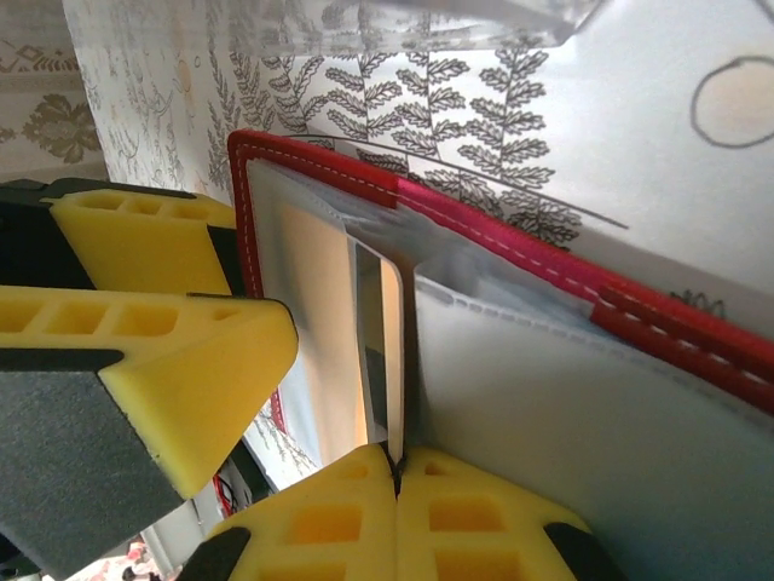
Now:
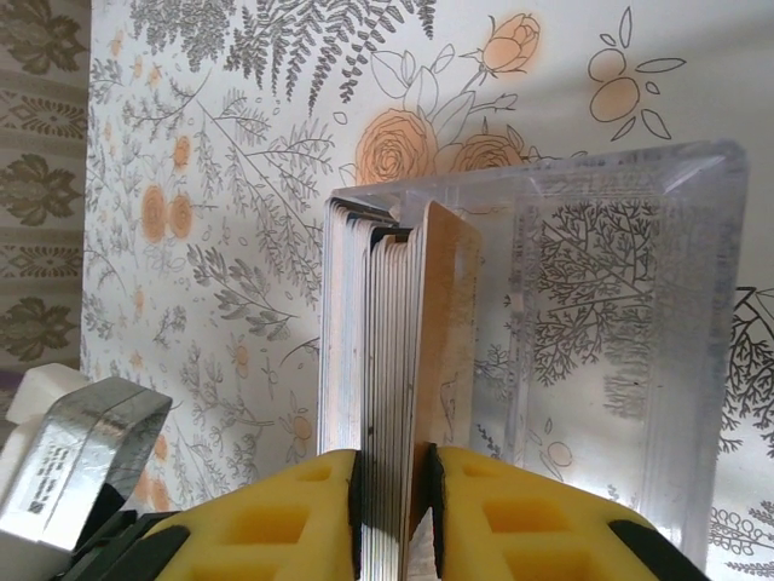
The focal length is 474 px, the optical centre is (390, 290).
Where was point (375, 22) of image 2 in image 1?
out of view
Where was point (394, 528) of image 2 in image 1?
moved
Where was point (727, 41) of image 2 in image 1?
out of view
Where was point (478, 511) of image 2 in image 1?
on the gripper
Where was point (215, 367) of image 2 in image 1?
[136, 63]
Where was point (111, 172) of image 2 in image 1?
out of view
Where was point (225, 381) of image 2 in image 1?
[144, 75]
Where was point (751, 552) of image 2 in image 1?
out of view
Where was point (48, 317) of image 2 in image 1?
[77, 117]
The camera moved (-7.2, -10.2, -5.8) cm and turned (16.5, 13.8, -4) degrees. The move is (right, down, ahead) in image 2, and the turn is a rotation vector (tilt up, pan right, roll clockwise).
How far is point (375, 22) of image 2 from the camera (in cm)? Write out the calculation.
In image 1: out of view, so can't triangulate
Depth by eye ≈ 18.2 cm
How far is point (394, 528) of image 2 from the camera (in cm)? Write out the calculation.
In image 1: it moved, so can't triangulate
Depth by eye ≈ 8.7 cm
